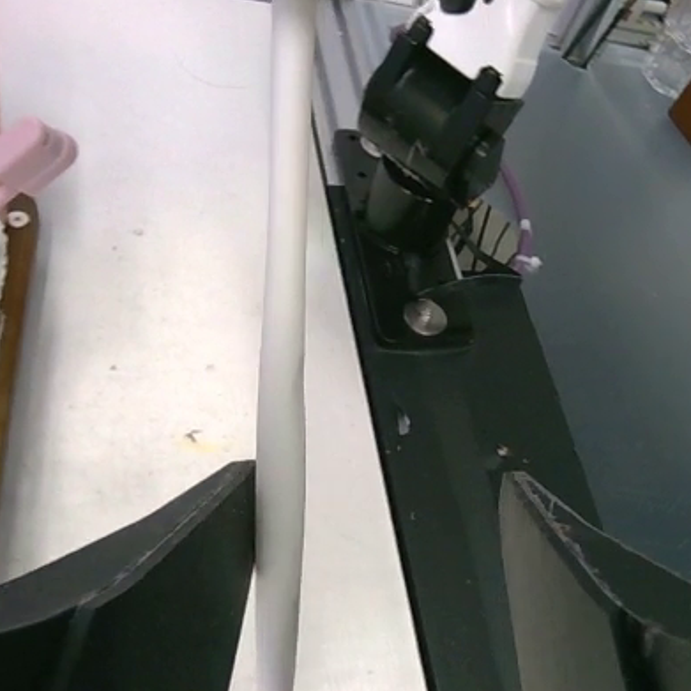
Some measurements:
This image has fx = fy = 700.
<question>how far is the slim whitish toothbrush @ (x=287, y=326) away from the gripper tips
Report lengths in inches. A rough figure will do. Don't use digits.</question>
<answer>Two inches</answer>
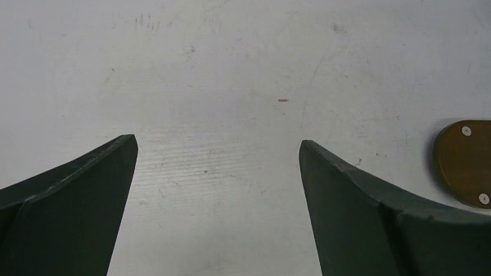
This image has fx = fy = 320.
<question>how far is the tray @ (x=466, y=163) away from the gripper tips
Report lengths in inches. A rough figure will do. Don't use digits.</question>
<answer>Fourteen inches</answer>
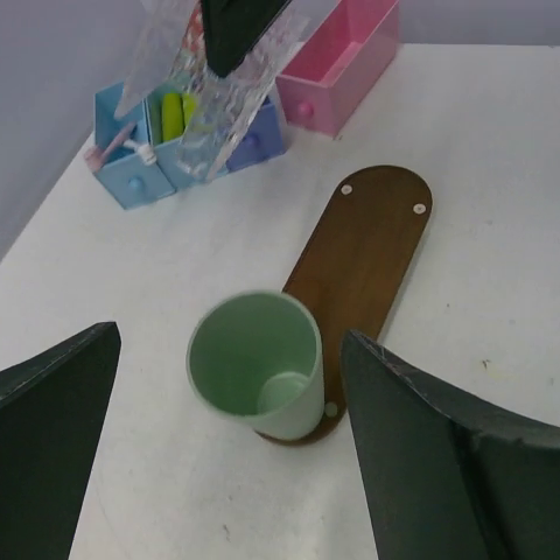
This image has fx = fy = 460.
<question>how far is the mint-green cup @ (x=257, y=368) away from the gripper tips
Report lengths in inches. A rough figure will do. Don't use digits.</question>
<answer>Nine inches</answer>
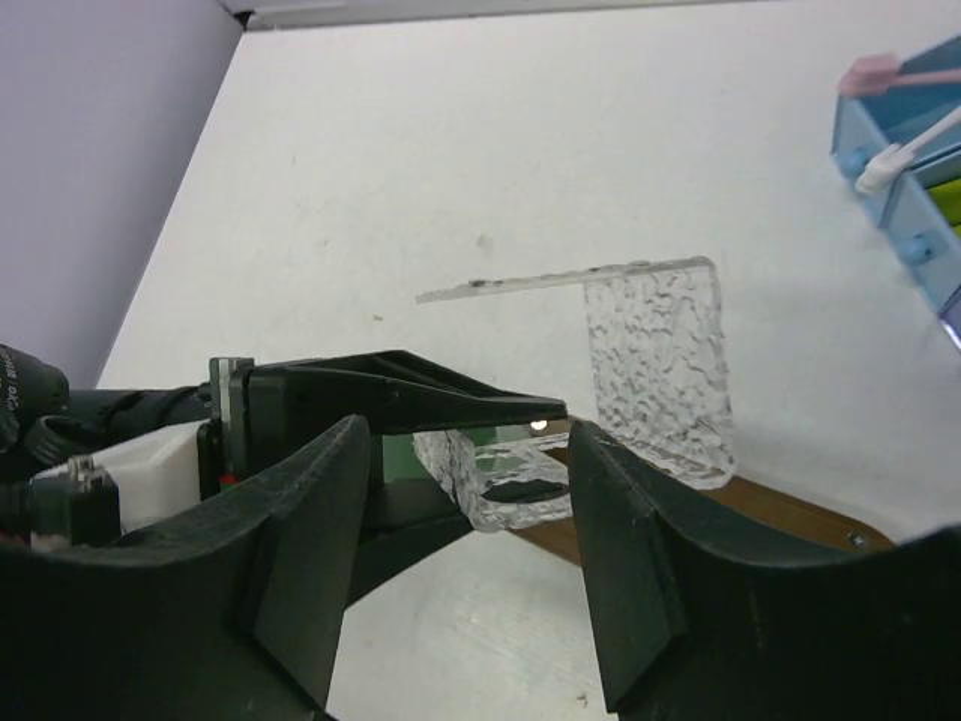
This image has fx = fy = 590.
<question>how far is the whitish toothbrush @ (x=909, y=147) away from the gripper tips
Report lengths in inches. A rough figure will do. Don't use digits.</question>
<answer>Fourteen inches</answer>
